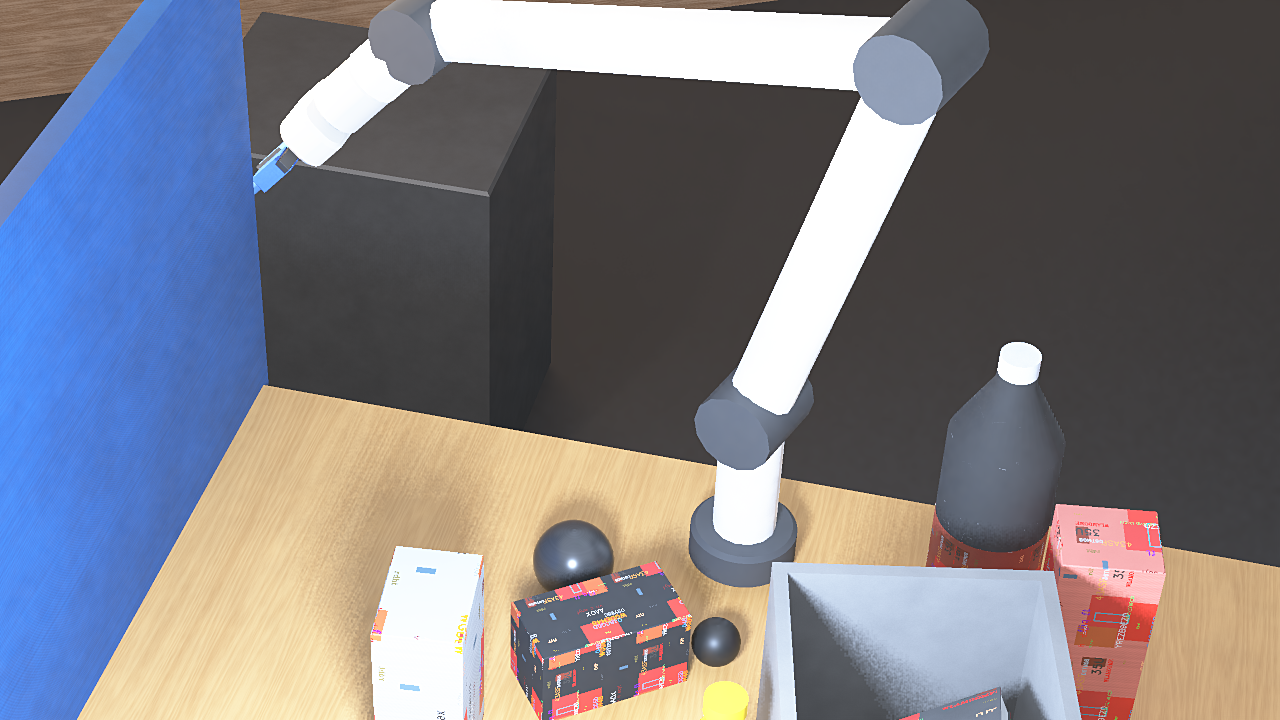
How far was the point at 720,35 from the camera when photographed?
1.730m

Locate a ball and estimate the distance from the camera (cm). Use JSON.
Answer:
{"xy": [716, 642], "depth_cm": 187.7}

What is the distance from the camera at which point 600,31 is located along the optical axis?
5.948ft

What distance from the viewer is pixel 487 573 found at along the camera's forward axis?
6.482 ft

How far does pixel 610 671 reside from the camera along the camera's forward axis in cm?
184.3

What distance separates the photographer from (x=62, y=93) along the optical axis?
4.100 meters

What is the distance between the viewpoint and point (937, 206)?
3941 millimetres

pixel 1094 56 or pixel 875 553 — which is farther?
pixel 1094 56

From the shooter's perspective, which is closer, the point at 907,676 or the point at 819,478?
the point at 907,676

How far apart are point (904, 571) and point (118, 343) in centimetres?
60.9

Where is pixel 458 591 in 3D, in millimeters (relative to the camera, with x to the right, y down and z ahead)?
(-131, 167, 1715)

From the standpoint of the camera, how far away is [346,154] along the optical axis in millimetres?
3032

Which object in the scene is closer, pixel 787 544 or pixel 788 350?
pixel 788 350

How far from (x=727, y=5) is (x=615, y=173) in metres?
0.594

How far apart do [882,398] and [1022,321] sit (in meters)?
0.307

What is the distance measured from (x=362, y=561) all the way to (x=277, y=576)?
7.1 cm

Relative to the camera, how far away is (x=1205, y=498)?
3.400 metres

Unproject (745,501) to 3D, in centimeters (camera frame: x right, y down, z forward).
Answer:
(8.6, 11.5, 193.5)
